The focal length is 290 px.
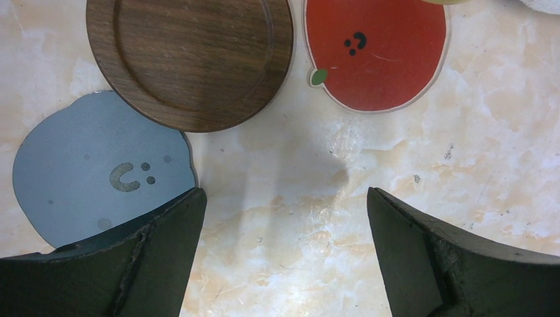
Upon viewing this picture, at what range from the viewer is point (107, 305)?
70 mm

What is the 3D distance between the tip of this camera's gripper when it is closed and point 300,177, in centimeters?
1.7

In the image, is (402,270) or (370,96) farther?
(370,96)

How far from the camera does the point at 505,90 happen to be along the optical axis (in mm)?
171

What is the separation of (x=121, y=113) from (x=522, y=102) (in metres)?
0.229

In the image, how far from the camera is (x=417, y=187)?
0.577 feet

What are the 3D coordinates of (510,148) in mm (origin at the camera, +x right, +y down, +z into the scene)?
(145, -7, 181)

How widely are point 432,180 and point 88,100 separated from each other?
0.194 meters

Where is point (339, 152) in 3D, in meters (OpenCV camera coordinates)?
(0.031, -0.004, 0.161)

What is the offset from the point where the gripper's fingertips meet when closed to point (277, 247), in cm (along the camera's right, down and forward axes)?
(-0.5, 3.4, 2.0)

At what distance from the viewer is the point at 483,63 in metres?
0.164

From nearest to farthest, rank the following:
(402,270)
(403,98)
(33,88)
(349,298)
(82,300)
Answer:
(82,300) → (402,270) → (33,88) → (403,98) → (349,298)

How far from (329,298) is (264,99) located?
133 millimetres

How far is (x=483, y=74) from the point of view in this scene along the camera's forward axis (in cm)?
16.5

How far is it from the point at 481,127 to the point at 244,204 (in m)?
0.151

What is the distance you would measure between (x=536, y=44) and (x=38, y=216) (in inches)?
11.39

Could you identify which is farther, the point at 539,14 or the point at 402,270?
the point at 539,14

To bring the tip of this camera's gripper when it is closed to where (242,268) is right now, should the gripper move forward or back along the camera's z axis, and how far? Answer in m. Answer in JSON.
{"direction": "forward", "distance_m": 0.019}

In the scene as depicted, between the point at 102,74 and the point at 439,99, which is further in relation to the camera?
the point at 439,99

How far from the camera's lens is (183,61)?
0.429 feet

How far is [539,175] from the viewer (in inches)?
7.49

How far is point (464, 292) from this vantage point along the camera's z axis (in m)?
0.069

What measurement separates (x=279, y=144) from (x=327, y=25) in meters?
0.066

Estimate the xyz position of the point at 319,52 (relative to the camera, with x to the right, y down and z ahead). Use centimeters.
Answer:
(1.8, -5.4, 14.6)

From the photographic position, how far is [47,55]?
127 mm

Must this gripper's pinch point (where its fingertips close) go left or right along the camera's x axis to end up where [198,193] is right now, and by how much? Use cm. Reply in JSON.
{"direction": "left", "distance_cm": 4.3}

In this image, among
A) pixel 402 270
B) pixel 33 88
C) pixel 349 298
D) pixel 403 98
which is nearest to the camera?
pixel 402 270
